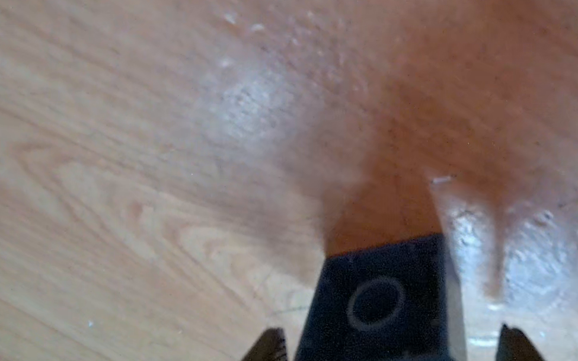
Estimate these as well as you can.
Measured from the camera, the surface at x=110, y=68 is 9.9 cm away.
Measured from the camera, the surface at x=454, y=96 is 7.7 cm away.
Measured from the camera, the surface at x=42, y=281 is 14.3 cm away.
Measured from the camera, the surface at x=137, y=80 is 9.9 cm away.
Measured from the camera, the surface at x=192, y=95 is 9.6 cm away.
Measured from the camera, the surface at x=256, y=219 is 10.9 cm away.
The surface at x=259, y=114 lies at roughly 9.3 cm from the camera.
